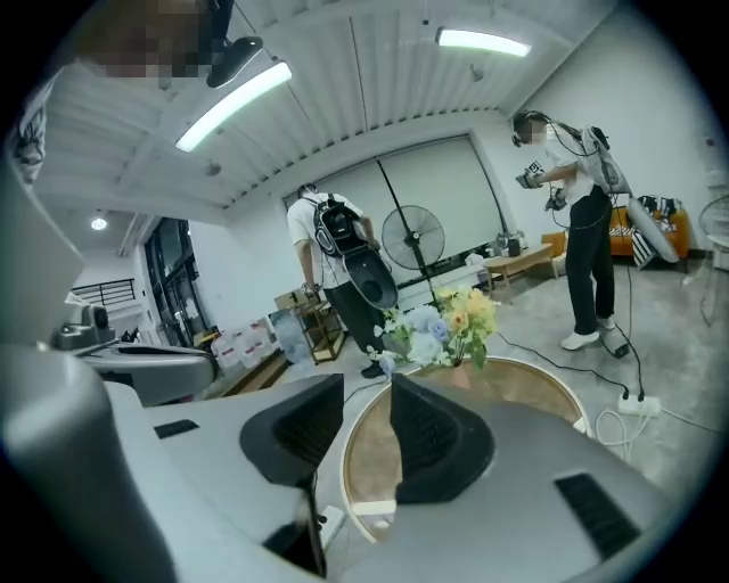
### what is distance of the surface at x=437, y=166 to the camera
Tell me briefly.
2.33m, roughly.

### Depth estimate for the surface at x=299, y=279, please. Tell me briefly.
Around 2.61m.

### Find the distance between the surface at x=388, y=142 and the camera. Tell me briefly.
Maybe 2.13m.

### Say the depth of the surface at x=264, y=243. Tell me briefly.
Looks like 2.57m.

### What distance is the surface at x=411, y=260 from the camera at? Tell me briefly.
I'd say 2.00m.

